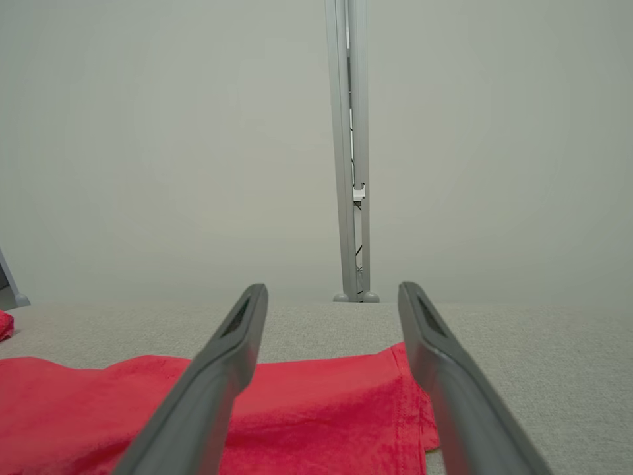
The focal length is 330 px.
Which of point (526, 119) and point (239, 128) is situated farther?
point (239, 128)

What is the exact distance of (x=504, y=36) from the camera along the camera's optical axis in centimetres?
57.7

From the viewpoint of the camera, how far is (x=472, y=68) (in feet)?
1.972

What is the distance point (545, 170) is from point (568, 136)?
69 millimetres

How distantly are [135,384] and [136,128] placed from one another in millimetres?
644

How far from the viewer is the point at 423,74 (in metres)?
0.621

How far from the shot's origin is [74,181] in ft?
2.622

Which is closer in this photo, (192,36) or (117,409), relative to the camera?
(117,409)

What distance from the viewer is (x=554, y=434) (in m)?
0.226

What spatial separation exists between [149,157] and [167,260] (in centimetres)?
24.6

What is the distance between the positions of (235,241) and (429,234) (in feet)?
1.448

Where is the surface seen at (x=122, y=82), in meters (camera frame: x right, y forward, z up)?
(-0.407, 0.717, 0.326)

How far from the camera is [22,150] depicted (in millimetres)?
799

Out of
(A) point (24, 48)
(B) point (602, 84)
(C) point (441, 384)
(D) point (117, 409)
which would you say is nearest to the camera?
(C) point (441, 384)

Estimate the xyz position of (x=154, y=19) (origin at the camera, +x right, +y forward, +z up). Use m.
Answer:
(-0.318, 0.673, 0.428)

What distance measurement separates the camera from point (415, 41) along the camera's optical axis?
0.610 m

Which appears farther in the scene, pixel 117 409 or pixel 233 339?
pixel 117 409

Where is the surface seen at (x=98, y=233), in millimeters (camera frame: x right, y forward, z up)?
(-544, 829, 8)

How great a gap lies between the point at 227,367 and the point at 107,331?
45.3 cm

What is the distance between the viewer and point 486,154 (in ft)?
2.077

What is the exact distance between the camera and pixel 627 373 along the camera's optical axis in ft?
0.920

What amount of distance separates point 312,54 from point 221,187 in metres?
0.328

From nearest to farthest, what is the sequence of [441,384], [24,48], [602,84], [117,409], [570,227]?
[441,384], [117,409], [602,84], [570,227], [24,48]
